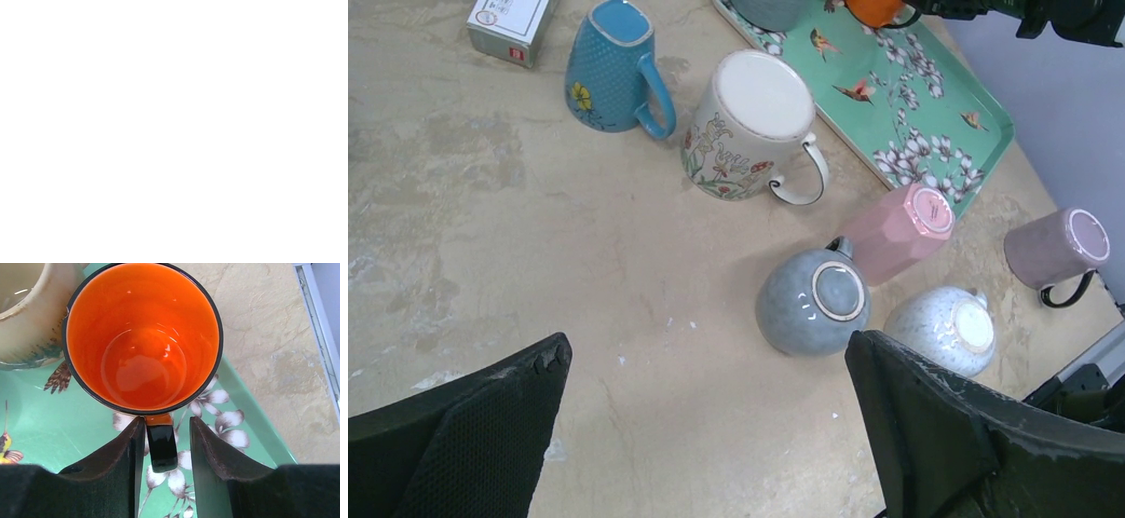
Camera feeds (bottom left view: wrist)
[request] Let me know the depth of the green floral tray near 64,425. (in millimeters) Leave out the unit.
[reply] 206
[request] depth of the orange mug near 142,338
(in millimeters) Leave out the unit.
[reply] 156
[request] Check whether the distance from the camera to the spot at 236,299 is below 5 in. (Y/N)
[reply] N.
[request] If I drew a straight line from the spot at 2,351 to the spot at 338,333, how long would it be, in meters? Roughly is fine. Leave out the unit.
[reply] 0.30
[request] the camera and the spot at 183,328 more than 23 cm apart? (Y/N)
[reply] N.
